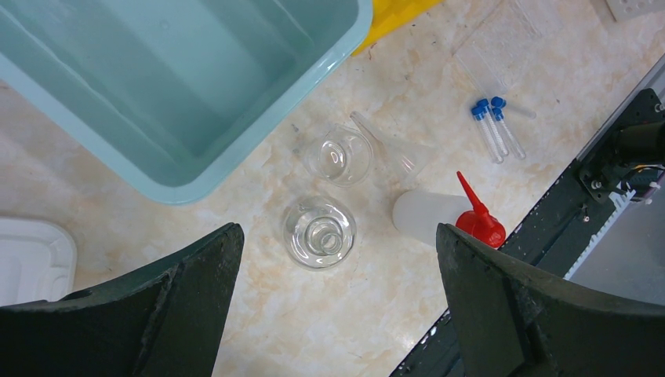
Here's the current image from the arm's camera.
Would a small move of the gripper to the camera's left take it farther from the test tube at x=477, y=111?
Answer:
Yes
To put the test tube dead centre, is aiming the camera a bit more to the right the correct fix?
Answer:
Yes
